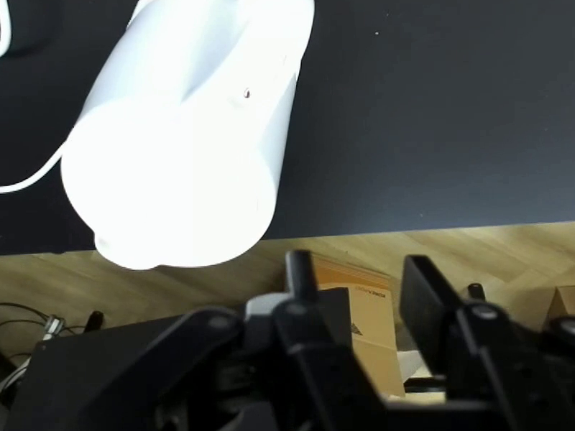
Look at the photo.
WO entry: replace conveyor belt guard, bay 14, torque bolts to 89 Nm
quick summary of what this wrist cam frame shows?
A bright white rounded object with a white cable sits on a dark tabletop, with a black gripper in front and a cardboard box below on a wood-look floor.
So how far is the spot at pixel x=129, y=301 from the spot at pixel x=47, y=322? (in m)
The distance from the spot at pixel x=129, y=301 to the spot at pixel x=47, y=322 is 0.43 metres.
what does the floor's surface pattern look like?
It has a light brown wood-grain pattern.
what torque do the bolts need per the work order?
89 Nm
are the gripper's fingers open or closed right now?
Open
